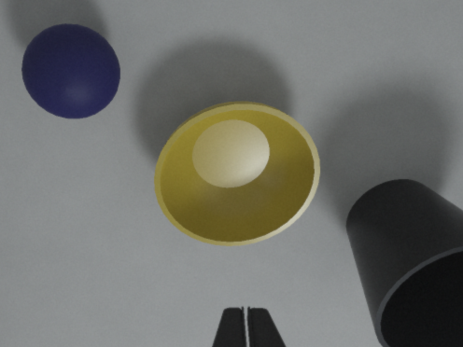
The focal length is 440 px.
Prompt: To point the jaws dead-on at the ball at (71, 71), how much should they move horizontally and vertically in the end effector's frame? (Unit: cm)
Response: Left 6.8cm, up 4.8cm

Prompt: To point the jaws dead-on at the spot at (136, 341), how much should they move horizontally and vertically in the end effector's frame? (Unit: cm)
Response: Left 6.6cm, down 16.9cm

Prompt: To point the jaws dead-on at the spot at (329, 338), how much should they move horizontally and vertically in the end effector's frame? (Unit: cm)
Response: Right 8.2cm, down 18.3cm

